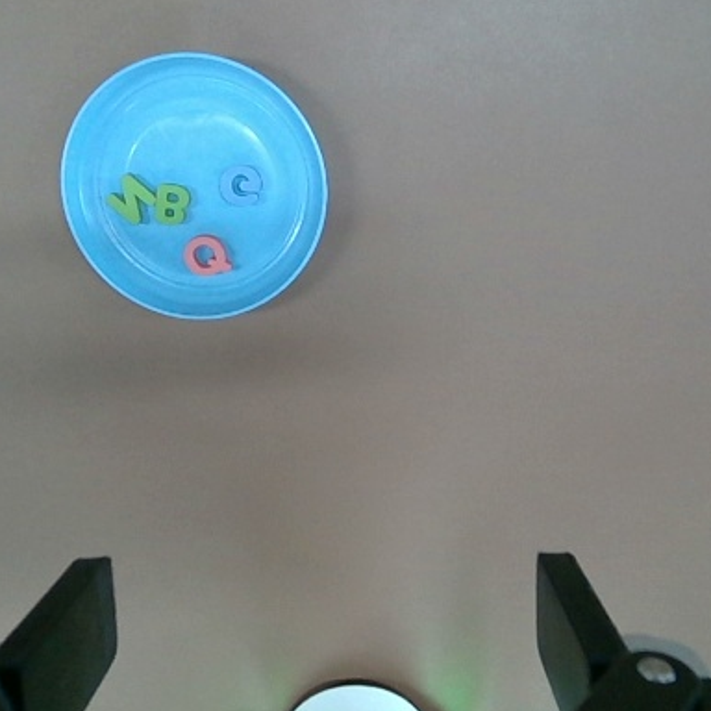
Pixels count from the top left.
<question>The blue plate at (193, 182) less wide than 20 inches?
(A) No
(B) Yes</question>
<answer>B</answer>
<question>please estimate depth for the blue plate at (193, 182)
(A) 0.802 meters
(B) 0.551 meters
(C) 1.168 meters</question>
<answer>B</answer>
